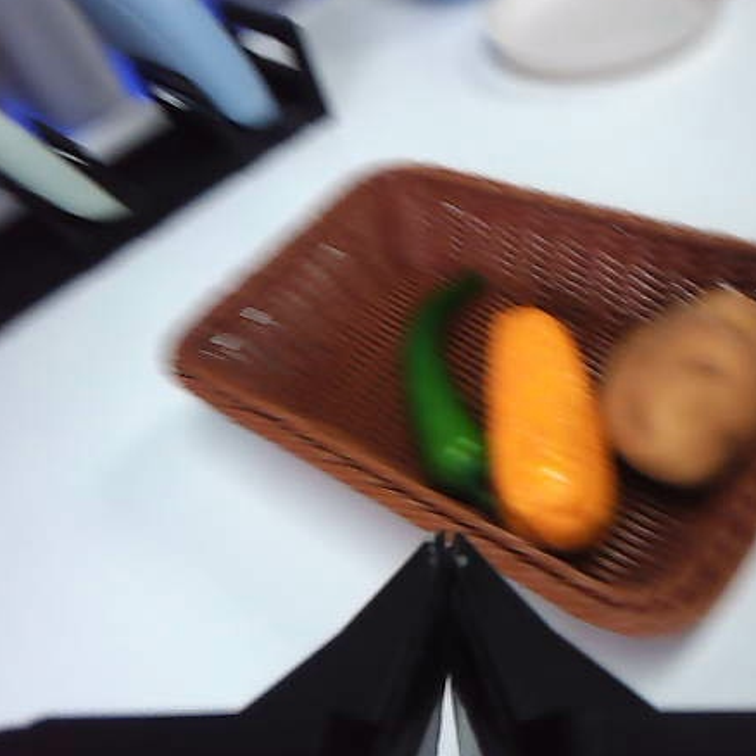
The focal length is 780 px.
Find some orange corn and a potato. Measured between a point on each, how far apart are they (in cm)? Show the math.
Orange corn: pixel (554, 475), depth: about 31.7 cm
Potato: pixel (693, 380), depth: about 31.7 cm
Difference across the image: about 6.8 cm
Depth difference = 31.7 - 31.7 = 0.0 cm
Straight-line distance = sqrt(difference across the image^2 + depth difference^2) = sqrt(6.8^2 + 0.0^2) = 6.8 cm
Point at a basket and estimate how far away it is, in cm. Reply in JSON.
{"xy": [292, 354], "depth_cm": 45.7}
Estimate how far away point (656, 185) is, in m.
0.516
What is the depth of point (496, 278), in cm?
46.5
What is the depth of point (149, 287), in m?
0.568
